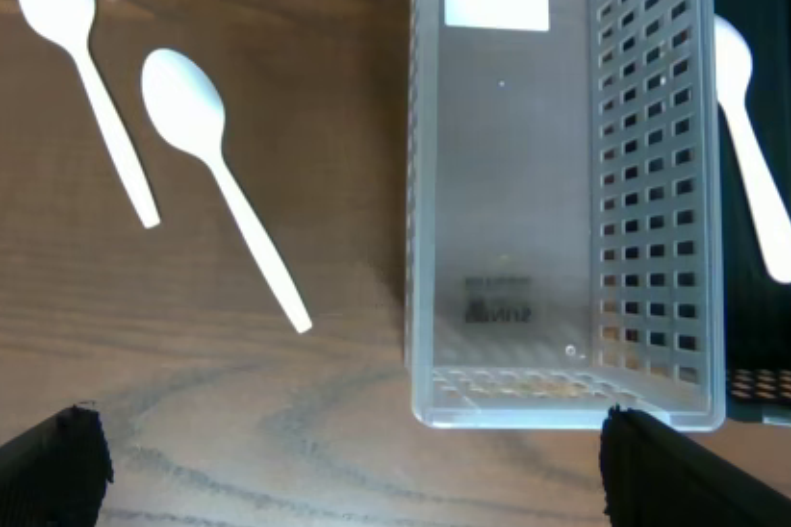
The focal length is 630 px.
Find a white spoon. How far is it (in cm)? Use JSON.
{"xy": [178, 89], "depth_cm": 33.2}
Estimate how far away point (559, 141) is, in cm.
35.0
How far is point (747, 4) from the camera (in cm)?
36.5
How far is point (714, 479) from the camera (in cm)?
7.0
